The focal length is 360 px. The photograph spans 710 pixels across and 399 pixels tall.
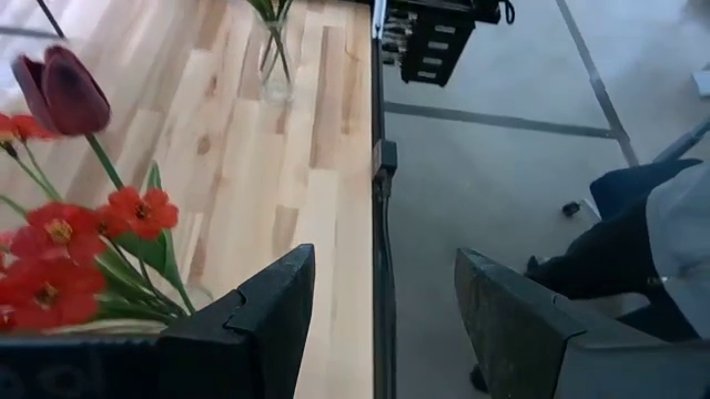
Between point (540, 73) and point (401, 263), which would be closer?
point (401, 263)

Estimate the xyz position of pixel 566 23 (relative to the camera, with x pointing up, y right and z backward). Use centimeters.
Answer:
(122.6, 143.3, -243.5)

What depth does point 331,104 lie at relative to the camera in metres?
0.601

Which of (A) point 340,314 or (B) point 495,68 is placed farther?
(B) point 495,68

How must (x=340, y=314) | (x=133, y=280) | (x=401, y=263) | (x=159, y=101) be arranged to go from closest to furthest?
(x=133, y=280) → (x=340, y=314) → (x=159, y=101) → (x=401, y=263)

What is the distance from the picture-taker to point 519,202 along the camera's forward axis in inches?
63.84

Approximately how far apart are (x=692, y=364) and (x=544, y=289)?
0.123 ft

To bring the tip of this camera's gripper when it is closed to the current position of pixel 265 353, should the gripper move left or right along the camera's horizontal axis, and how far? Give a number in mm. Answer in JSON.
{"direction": "left", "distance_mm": 27}

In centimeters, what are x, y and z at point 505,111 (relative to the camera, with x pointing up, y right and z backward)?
(48.5, 78.8, -190.4)

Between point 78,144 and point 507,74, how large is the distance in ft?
6.921

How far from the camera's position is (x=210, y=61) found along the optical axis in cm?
60.9

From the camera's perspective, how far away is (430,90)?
1897 mm

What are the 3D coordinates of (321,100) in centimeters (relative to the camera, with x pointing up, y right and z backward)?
(17.2, -6.1, -60.3)

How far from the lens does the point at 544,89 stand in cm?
204.6

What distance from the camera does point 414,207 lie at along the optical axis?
1520 mm

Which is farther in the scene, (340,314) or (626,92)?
(626,92)

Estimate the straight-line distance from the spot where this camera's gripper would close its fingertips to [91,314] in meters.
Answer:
0.169

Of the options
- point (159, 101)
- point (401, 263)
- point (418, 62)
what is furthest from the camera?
point (401, 263)

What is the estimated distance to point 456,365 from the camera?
124.3 centimetres

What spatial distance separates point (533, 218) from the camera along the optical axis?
5.210ft

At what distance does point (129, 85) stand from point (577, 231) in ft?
5.655

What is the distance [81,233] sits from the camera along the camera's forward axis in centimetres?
18.3

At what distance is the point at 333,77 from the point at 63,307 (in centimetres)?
54.4

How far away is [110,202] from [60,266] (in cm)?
4.1

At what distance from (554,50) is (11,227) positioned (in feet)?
8.748

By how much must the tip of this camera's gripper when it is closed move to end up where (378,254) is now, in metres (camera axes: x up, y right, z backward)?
(-0.051, 0.019, -0.372)

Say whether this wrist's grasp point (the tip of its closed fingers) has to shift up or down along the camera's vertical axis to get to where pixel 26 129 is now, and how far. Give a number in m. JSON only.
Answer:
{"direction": "up", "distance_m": 0.066}
